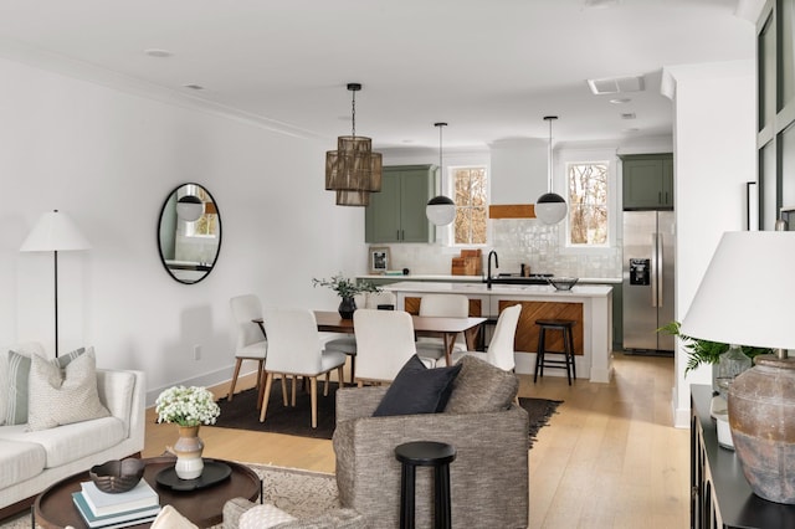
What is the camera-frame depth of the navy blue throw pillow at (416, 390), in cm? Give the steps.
Opposite edges: (373, 416), (460, 364)
True size across the view ≈ 45.5 cm
Size in pixels = √((460 - 373)² + (416 - 364)²) = 101 px
Focal length ≈ 730 px
Depth = focal length · true size / size in pixels = 730 · 45.5 / 101 = 328.9 cm
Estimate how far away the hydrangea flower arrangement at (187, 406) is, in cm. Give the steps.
Opposite edges: (155, 407), (220, 408)
True size across the view ≈ 25.9 cm
Size in pixels = √((220 - 155)² + (408 - 407)²) = 65 px
Depth = focal length · true size / size in pixels = 730 · 25.9 / 65 = 290.9 cm
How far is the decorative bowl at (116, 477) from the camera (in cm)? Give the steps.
Opposite edges: (90, 479), (144, 469)
True size across the view ≈ 20.5 cm
Size in pixels = √((144 - 90)² + (479 - 469)²) = 55 px
Depth = focal length · true size / size in pixels = 730 · 20.5 / 55 = 272.1 cm
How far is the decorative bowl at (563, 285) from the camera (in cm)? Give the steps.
Opposite edges: (548, 281), (577, 282)
True size across the view ≈ 29.5 cm
Size in pixels = √((577 - 548)² + (282 - 281)²) = 29 px
Depth = focal length · true size / size in pixels = 730 · 29.5 / 29 = 742.6 cm
